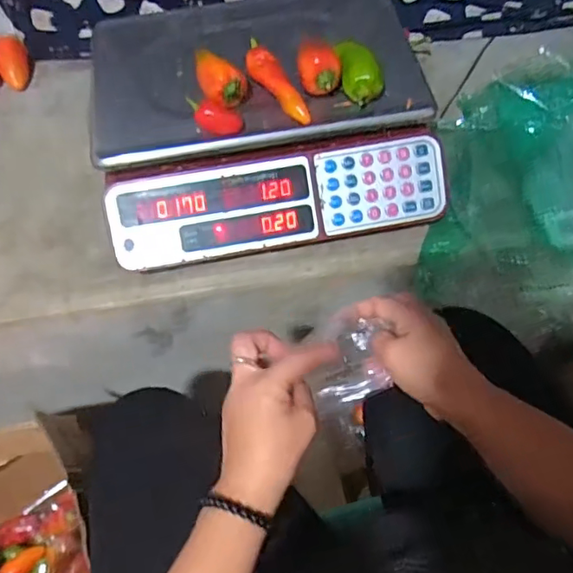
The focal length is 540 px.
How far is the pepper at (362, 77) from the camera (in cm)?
53.5
